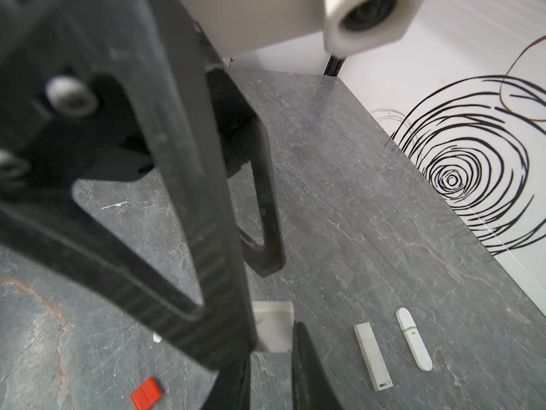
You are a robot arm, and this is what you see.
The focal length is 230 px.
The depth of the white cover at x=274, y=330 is 3.6 inches.
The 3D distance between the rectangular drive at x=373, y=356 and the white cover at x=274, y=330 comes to 8.2 inches.
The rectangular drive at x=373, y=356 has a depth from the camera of 9.5 inches.
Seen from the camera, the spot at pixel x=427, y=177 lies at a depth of 20.2 inches.
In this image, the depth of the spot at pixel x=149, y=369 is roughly 7.5 inches.
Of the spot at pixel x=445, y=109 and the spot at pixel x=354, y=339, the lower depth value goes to the spot at pixel x=354, y=339.
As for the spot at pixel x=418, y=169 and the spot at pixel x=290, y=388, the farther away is the spot at pixel x=418, y=169.
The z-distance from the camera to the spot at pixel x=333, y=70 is 26.8 inches.
